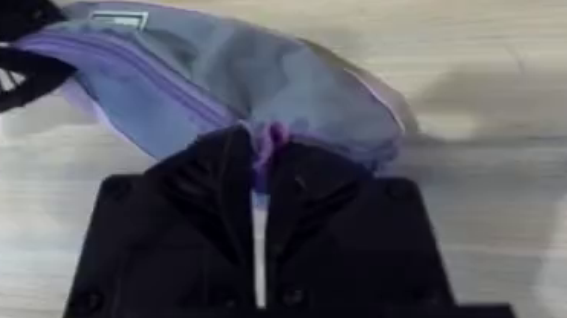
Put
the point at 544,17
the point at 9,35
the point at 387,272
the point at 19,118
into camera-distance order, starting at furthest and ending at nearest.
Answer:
the point at 19,118 → the point at 544,17 → the point at 9,35 → the point at 387,272

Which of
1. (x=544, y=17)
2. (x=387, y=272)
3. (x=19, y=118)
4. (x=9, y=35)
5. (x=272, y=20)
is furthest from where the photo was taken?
(x=19, y=118)

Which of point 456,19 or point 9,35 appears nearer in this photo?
point 9,35

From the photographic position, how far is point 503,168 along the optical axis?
0.304 m

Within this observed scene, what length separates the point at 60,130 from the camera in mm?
369

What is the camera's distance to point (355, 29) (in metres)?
0.317

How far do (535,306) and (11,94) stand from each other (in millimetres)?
290

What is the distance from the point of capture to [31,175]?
376mm

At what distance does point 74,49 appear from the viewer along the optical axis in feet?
0.872

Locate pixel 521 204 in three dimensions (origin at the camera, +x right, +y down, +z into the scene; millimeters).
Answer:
(124, 23, 304)

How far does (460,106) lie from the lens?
307mm

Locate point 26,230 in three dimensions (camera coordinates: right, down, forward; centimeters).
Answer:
(-17.6, 4.9, 37.9)

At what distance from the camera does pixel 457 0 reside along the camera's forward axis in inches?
11.93

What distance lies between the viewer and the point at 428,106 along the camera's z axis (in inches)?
12.24

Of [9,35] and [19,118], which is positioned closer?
[9,35]

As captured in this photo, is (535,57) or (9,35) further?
(535,57)

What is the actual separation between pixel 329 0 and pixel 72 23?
5.64 inches

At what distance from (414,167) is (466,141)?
31mm

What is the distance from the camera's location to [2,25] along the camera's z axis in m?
0.268

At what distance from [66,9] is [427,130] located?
8.25 inches

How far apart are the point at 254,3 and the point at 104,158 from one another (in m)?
0.140

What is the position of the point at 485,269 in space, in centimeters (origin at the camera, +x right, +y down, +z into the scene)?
(10.7, 5.8, 31.0)

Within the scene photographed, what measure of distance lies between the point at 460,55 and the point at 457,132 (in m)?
0.041
